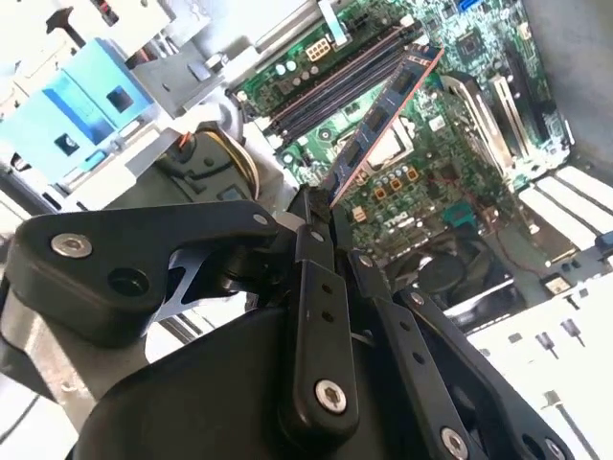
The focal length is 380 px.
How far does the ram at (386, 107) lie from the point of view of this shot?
around 0.144 m

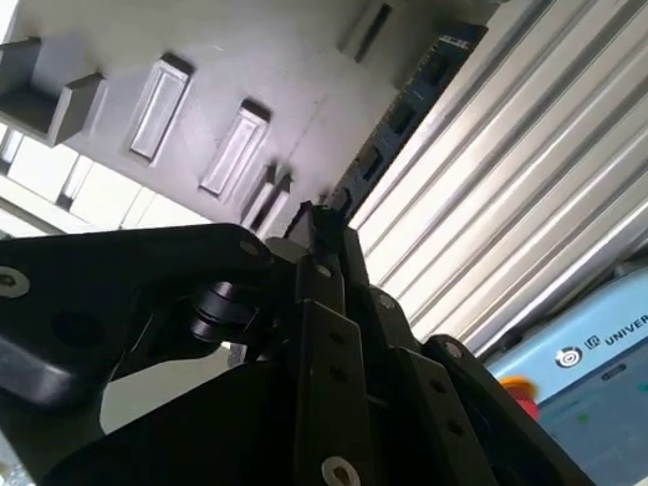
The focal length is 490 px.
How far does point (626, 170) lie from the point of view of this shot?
around 0.307 m

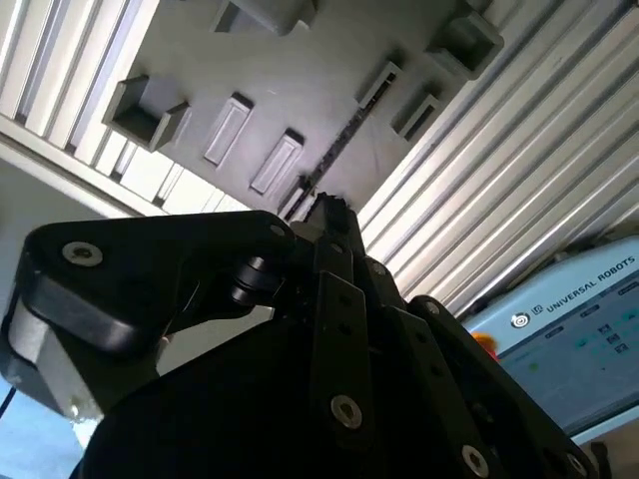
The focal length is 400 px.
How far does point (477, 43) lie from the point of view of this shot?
around 0.262 m

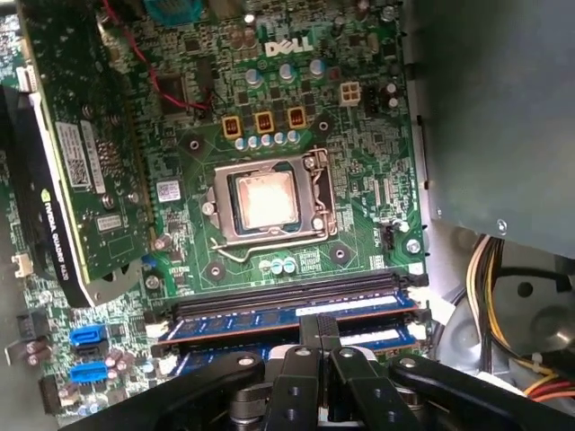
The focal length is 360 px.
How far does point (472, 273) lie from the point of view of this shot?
around 0.207 m

